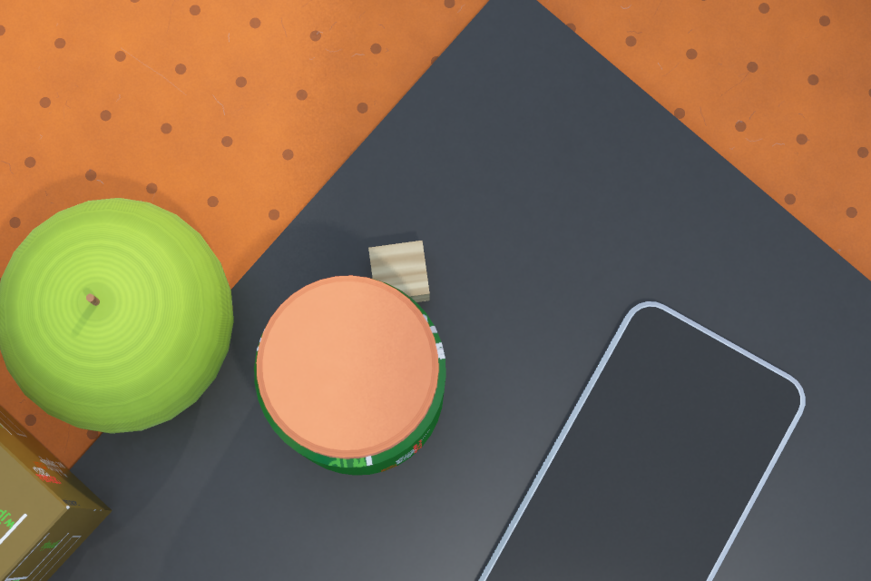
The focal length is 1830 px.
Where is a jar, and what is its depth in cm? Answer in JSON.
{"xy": [351, 374], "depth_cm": 55.2}
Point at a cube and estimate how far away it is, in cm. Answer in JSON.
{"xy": [402, 268], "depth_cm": 63.8}
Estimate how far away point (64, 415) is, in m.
0.600
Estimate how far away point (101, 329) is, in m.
0.581
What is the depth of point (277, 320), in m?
0.555
